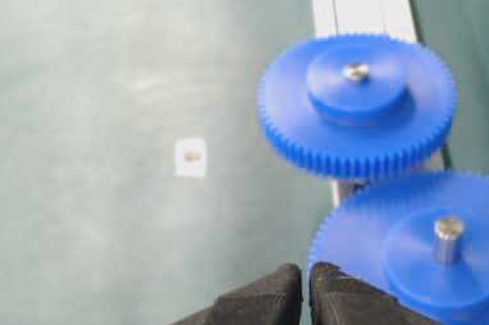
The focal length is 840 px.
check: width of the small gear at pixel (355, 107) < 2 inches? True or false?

False

